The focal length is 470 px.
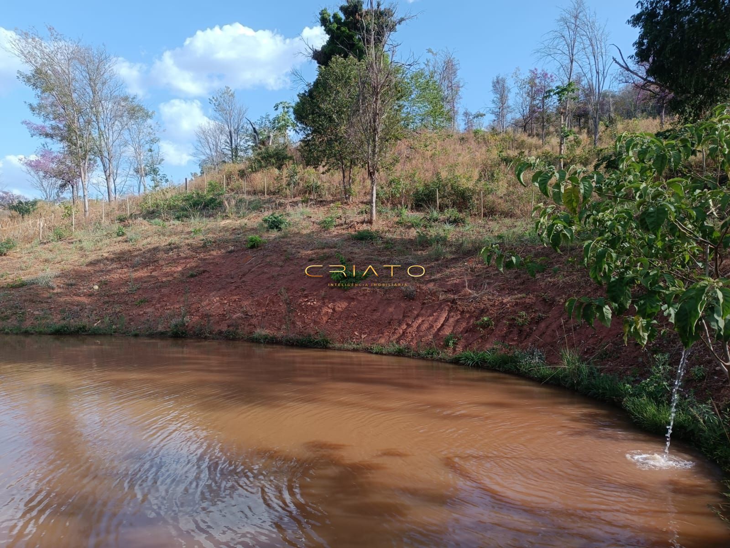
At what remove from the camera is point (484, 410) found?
21.3ft

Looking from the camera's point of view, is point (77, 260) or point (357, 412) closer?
point (357, 412)

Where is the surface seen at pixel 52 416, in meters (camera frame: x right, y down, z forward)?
(-4.13, 1.88, 6.17)

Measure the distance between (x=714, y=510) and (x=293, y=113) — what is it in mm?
22315

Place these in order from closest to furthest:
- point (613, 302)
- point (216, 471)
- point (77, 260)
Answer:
point (613, 302) < point (216, 471) < point (77, 260)

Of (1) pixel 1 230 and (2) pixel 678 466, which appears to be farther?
(1) pixel 1 230

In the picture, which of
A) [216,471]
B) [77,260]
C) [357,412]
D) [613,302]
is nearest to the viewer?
[613,302]

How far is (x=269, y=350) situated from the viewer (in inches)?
444

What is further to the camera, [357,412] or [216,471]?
[357,412]

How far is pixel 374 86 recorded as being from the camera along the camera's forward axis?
16188 millimetres

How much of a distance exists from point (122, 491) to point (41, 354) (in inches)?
345

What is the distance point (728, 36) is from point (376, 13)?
37.9 ft

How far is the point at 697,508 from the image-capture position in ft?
12.7

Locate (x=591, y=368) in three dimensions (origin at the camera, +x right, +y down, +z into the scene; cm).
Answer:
(369, 154, 761)

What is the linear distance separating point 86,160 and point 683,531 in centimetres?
2947

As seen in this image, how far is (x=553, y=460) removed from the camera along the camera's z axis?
15.8 ft

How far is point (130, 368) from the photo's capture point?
9.27m

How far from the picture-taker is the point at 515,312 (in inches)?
390

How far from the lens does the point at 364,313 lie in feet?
39.4

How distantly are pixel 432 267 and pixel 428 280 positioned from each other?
662 mm

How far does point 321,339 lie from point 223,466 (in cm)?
715

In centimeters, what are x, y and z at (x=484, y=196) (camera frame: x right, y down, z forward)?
(446, -290, 1738)

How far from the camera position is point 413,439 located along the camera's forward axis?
5.39 metres
